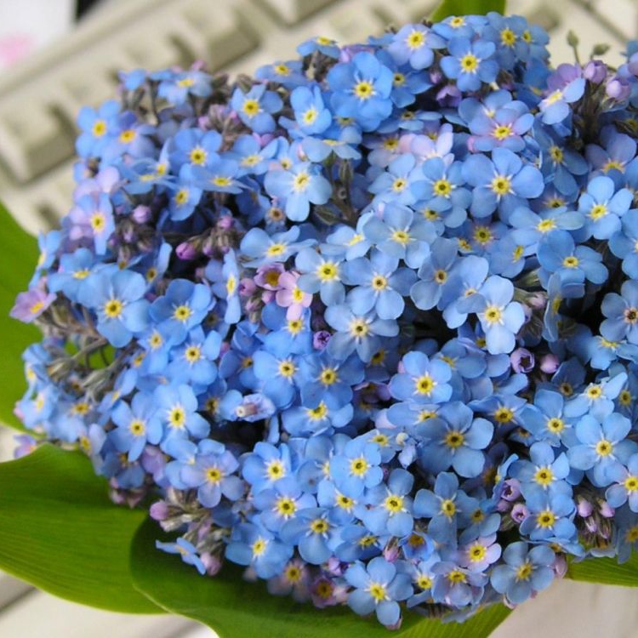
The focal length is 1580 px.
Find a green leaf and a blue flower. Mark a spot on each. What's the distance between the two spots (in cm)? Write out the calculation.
Green leaf: pixel (42, 525), depth: about 23.3 cm
Blue flower: pixel (498, 315), depth: about 20.2 cm
Gap in the image plane: about 7.2 cm
Depth gap = 23.3 - 20.2 = 3.1 cm
Straight-line distance = sqrt(gap in the image plane^2 + depth gap^2) = sqrt(7.2^2 + 3.1^2) = 7.8 cm
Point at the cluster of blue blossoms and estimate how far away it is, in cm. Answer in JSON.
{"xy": [411, 313], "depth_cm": 21.4}
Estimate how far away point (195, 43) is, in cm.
36.2
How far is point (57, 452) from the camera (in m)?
0.24
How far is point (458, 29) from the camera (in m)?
0.23
